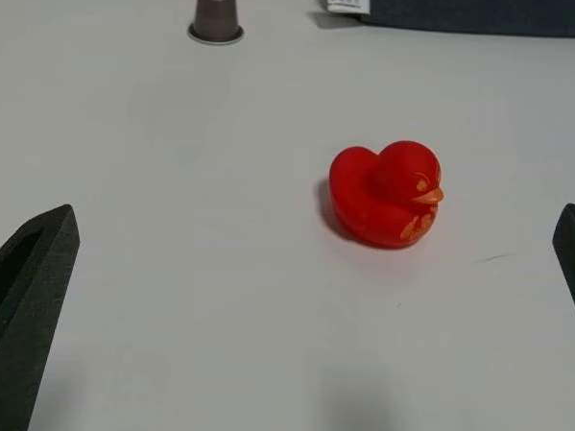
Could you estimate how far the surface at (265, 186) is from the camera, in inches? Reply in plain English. Relative to the camera, the surface at (265, 186) sits at a depth of 12.2 in.
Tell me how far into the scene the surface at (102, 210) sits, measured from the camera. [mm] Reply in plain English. The camera is separated from the surface at (102, 210) by 284 mm.
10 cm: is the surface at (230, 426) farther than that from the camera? yes
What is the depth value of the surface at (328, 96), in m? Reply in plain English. In this image, the depth of the surface at (328, 96) is roughly 0.384 m.
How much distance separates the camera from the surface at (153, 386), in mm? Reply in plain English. The surface at (153, 386) has a depth from the camera of 215 mm.
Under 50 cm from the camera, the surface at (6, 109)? yes
